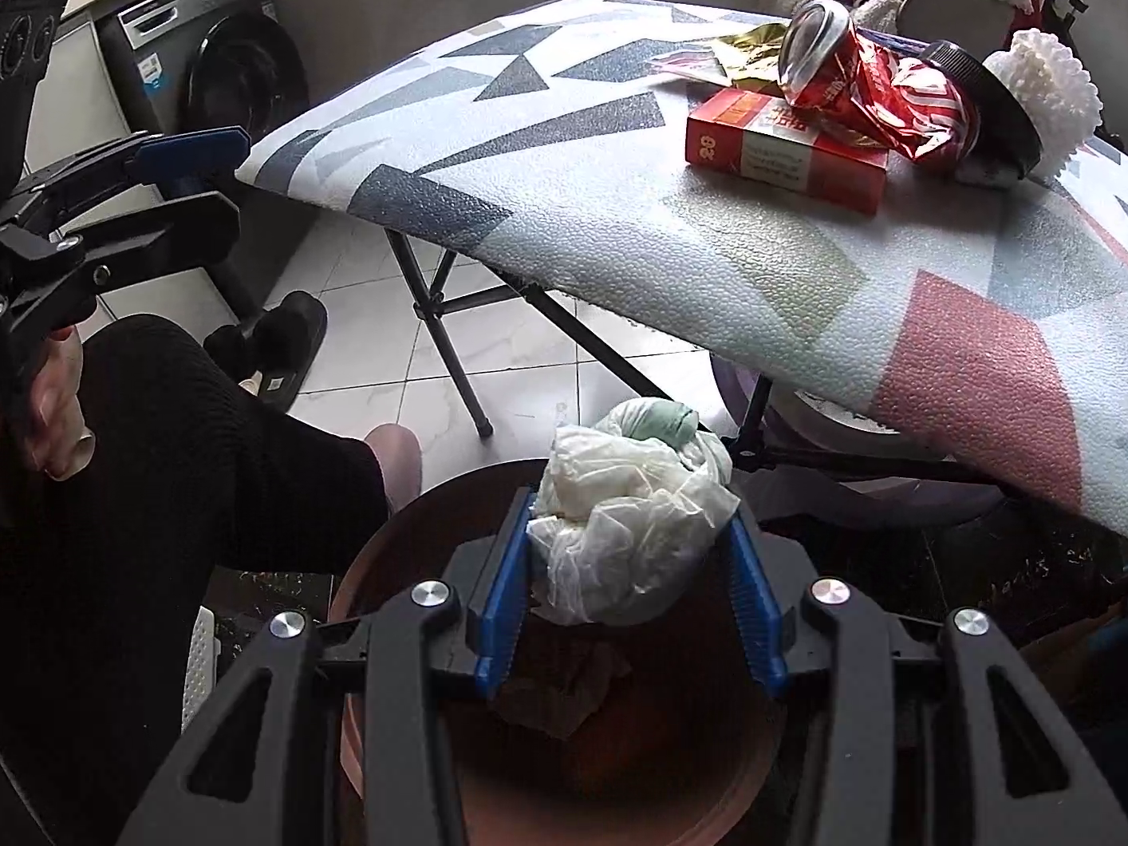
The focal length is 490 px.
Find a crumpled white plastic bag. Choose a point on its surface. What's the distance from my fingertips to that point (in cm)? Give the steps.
Where the fingertips would meet: at (633, 515), depth ≈ 12.9 cm
Crumpled white plastic bag: at (629, 507), depth ≈ 10.4 cm
Ahead = object depth - fingertip depth = 10.4 - 12.9 = -2.5 cm
Right of the fingertips ≈ -0.1 cm
Down from the fingertips ≈ -0.9 cm
Total distance = √(ahead² + right² + down²) = √((-2.5)² + (-0.1)² + (-0.9)²) = 2.7 cm
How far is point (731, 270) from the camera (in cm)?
16.2
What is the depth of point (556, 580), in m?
0.101
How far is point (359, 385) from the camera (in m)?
0.787
